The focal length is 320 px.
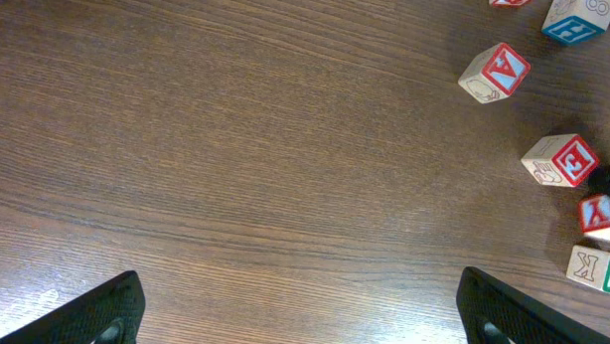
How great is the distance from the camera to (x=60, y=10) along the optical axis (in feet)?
0.776

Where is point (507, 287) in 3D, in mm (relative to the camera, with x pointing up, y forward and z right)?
(-28, 78, 49)

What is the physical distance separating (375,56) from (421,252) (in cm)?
16.5

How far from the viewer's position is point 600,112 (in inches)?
11.07

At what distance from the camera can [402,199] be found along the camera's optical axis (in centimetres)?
26.5

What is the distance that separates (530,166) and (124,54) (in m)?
0.338

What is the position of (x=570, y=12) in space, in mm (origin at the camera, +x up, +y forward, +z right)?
(122, 246, 203)

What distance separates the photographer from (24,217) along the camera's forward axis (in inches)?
9.32

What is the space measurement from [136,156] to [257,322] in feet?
0.526

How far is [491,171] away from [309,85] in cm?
16.9

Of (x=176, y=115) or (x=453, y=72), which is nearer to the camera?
(x=176, y=115)

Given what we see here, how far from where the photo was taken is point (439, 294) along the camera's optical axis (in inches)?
10.63

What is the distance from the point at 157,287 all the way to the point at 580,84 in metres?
0.392

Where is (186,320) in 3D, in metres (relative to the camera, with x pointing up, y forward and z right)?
(-0.116, 0.250, -0.093)

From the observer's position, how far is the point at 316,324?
0.854 feet

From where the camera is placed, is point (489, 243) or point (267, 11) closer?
point (267, 11)

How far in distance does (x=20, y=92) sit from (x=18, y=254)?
0.120 meters

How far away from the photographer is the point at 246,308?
0.255 metres

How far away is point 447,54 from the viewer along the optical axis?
266 mm

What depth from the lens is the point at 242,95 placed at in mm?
251
